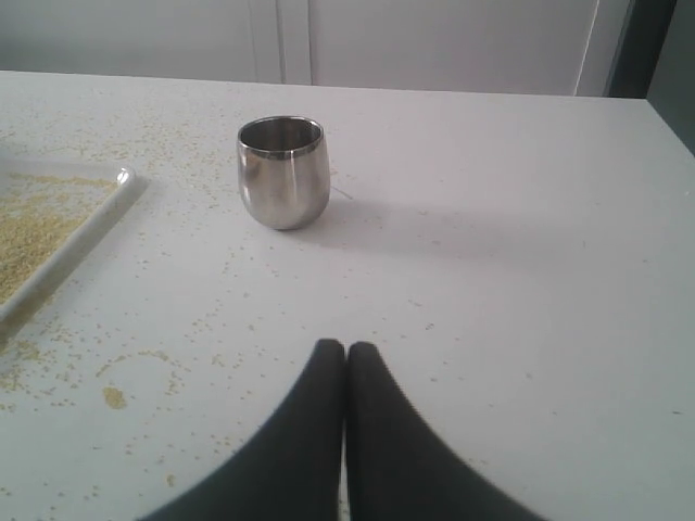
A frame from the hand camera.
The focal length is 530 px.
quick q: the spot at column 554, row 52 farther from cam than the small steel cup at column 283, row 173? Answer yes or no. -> yes
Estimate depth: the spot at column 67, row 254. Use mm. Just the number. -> 422
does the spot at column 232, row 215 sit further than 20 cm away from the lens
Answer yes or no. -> yes
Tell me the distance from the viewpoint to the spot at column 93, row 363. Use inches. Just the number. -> 13.4
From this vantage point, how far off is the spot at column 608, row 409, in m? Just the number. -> 0.312
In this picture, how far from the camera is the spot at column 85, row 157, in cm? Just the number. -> 57.3
